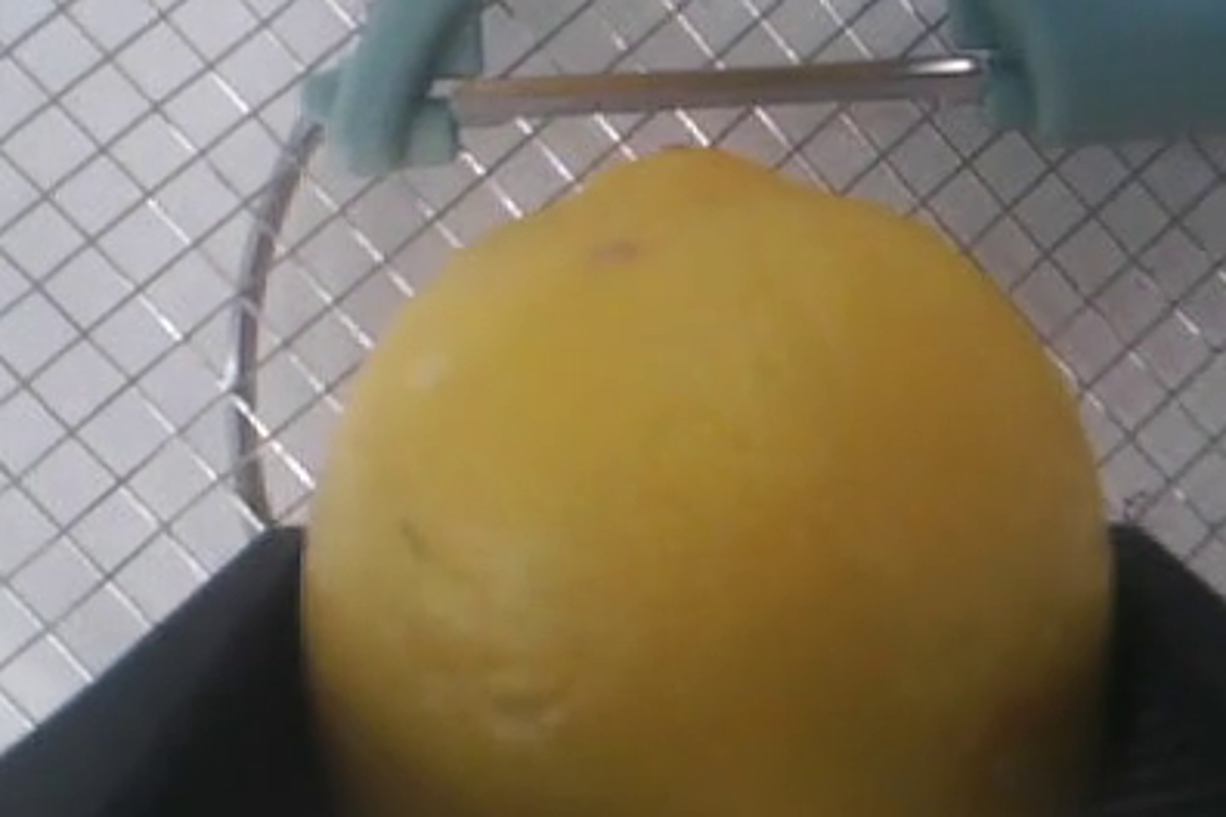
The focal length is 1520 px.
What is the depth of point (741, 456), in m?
0.090
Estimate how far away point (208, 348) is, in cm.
15.4
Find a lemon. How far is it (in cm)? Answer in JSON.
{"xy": [704, 577], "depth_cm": 8.8}
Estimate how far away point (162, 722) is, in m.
0.086
